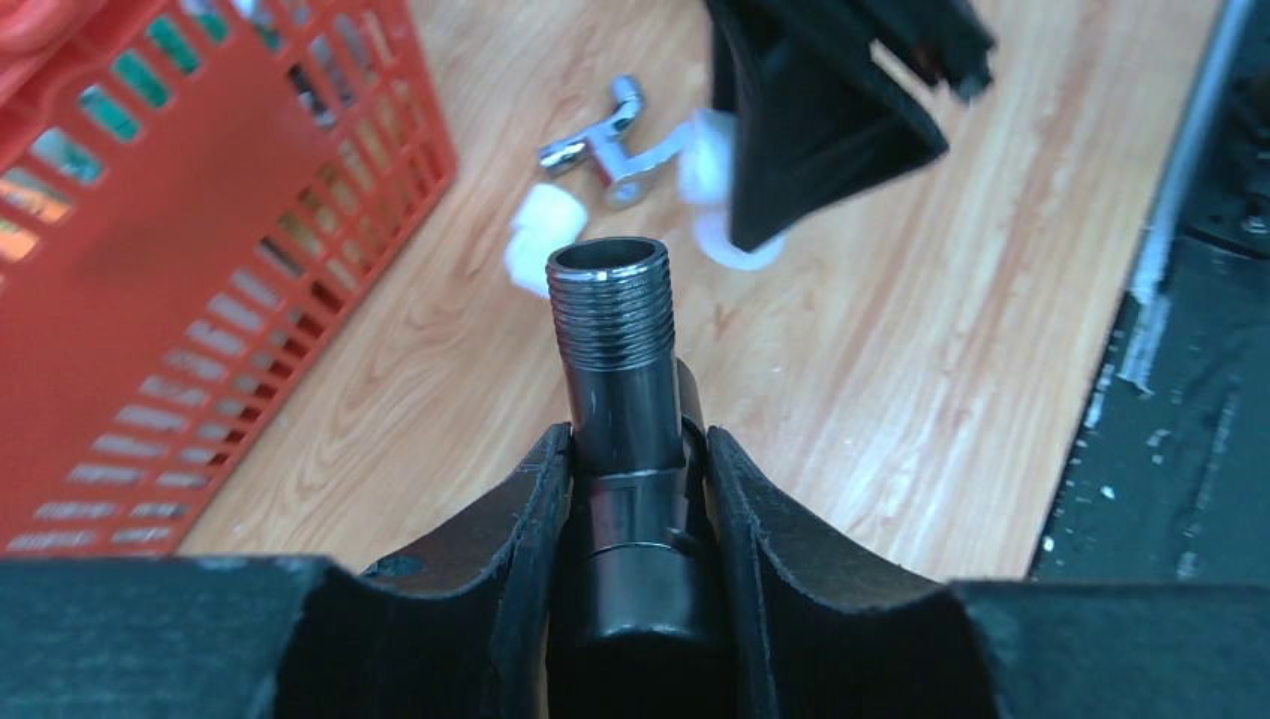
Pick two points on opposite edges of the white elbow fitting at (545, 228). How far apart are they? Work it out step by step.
True size ~ 6.0 cm
Edge pixels: (515, 284), (565, 192)
Apparent size = sqrt((565 - 515)**2 + (284 - 192)**2) = 105 px
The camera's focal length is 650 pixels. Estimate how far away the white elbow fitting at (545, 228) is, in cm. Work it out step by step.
Depth = focal length * true size / apparent size = 650 * 6.0 / 105 = 37.1 cm
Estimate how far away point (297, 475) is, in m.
0.372
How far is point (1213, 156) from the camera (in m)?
0.390
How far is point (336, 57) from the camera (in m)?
0.274
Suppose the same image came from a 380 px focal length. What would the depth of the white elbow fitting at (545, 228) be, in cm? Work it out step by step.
Depth = focal length * true size / apparent size = 380 * 6.0 / 105 = 21.7 cm
